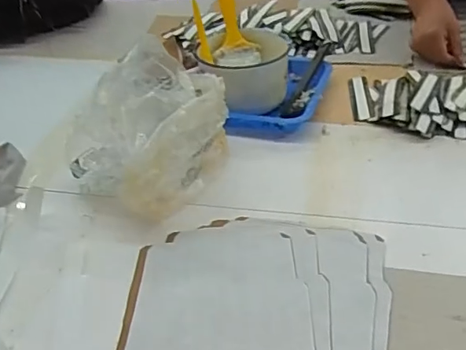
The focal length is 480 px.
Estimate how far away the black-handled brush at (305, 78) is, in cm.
78.2
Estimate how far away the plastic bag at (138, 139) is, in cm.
61.6
